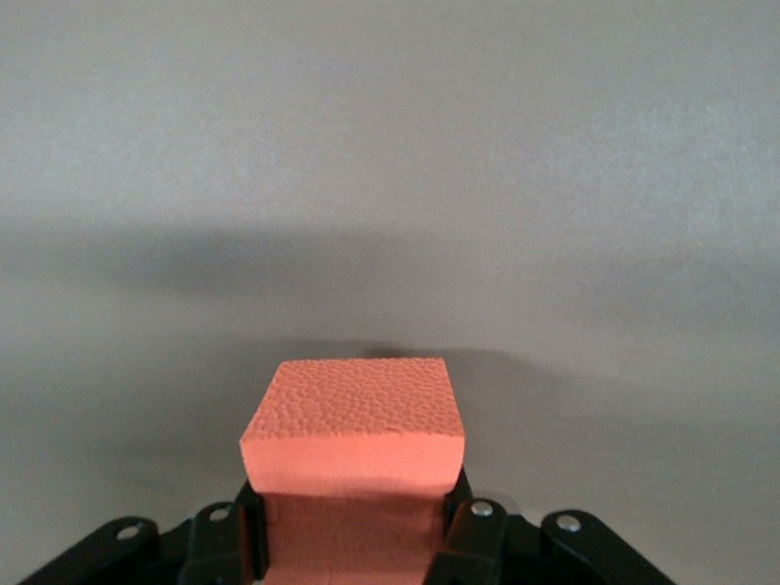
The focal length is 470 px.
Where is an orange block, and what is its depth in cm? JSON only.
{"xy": [354, 444], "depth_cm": 12.1}
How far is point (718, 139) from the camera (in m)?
0.18
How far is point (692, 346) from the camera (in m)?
0.20
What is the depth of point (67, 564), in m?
0.10
